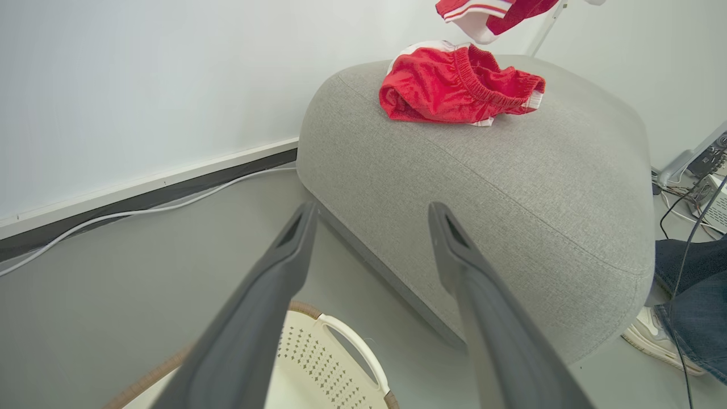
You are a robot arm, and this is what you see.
the sofa seen at x=512, y=188 or the surface at x=584, y=66 in front = the sofa seen at x=512, y=188
farther object (the surface at x=605, y=332 | the surface at x=204, y=192) = the surface at x=204, y=192
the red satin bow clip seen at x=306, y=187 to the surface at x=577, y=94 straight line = no red satin bow clip visible
